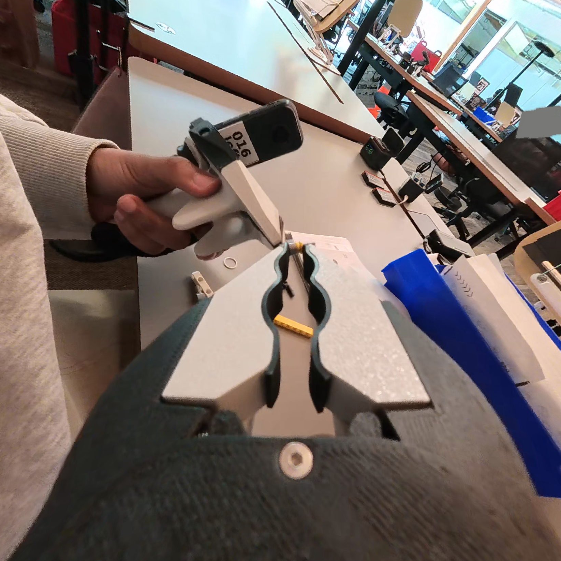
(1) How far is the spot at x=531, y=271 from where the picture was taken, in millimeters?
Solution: 408
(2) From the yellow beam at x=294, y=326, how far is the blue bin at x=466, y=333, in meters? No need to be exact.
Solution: 0.20
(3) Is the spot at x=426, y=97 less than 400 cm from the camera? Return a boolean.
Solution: true
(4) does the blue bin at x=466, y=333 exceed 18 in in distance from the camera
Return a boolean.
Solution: false
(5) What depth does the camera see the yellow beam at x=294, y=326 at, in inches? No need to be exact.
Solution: 12
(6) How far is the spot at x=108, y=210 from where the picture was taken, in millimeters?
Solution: 233
